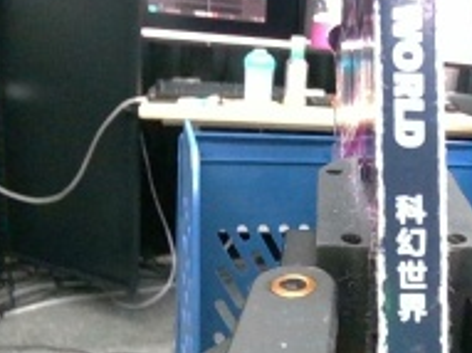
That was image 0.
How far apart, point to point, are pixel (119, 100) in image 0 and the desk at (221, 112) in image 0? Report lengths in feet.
1.0 feet

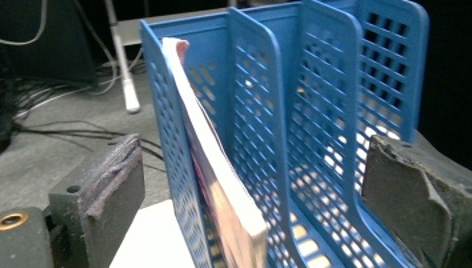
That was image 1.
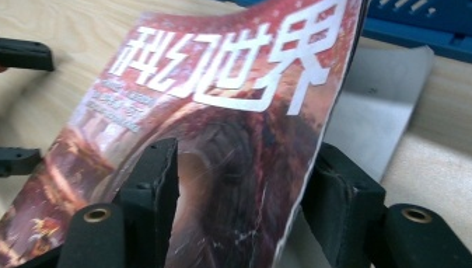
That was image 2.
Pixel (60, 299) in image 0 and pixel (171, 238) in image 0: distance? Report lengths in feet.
1.3 feet

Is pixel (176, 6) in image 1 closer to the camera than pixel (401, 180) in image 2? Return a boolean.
false

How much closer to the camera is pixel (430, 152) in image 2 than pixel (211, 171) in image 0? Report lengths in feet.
0.5 feet

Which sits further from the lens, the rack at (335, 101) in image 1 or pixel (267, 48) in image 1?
the rack at (335, 101) in image 1

